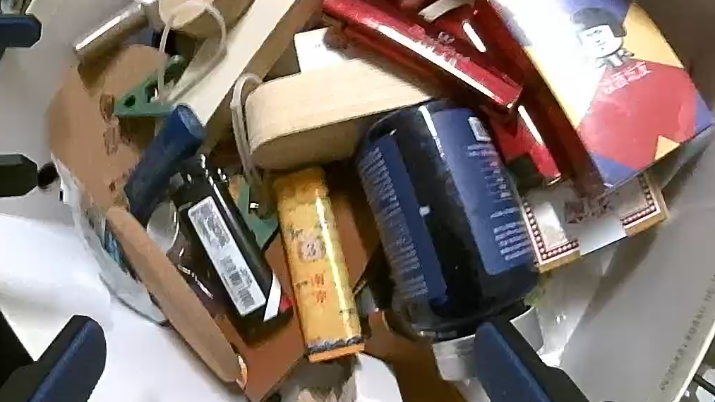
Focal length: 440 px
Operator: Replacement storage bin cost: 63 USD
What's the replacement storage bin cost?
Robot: The replacement storage bin costs 63 USD.
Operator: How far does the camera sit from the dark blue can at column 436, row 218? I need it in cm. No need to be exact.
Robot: The dark blue can at column 436, row 218 lies at roughly 13 cm from the camera.
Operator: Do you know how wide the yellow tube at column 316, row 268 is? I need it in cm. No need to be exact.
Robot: To grasp the yellow tube at column 316, row 268, the gripper must open about 2 cm.
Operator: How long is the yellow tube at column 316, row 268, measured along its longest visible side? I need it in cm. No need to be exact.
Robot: Judging from the image, the yellow tube at column 316, row 268 is about 8 cm long.
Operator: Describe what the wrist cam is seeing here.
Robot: The camera looks down into a pale bin filled with a jumble of small items. There are wooden pieces with cords, a dark blue bottle or jar, a yellow patterned tube, shiny red items and a colorful box with a cartoon face. Dark gripper parts show at the edges of the frame.
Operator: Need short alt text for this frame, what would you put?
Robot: Cluttered bin of assorted small items
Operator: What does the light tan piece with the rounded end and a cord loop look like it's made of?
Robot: Wood
